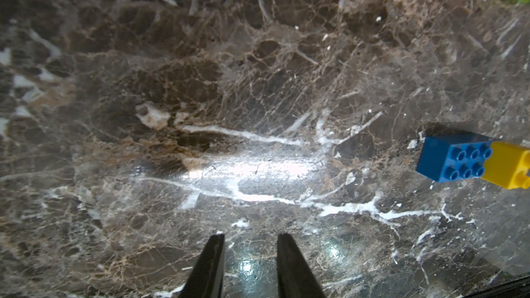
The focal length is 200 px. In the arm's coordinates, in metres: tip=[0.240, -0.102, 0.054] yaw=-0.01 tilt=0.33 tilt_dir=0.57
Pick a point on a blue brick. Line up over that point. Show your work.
Blue brick: pixel (454, 155)
Going straight down, the gripper lands at: (231, 187)
Error right in the picture ≈ 0.175 m
Error up in the picture ≈ 0.010 m
Picture right, in the arm's axes = (cos(yaw), sin(yaw)) = (cos(-0.01), sin(-0.01)) = (1.000, -0.010)
Picture up, in the arm's axes = (-sin(yaw), cos(yaw)) = (0.010, 1.000)
Move = error right * picture right + error up * picture up = 0.175 * (1.000, -0.010) + 0.010 * (0.010, 1.000) = (0.175, 0.008) m
Goal = tip + move = (0.240, -0.102) + (0.175, 0.008) = (0.415, -0.094) m
Length of the move = sqrt(0.175^2 + 0.008^2) = 0.175 m
Lined up already (within 0.02 m)? 0.175 >= 0.02, so no
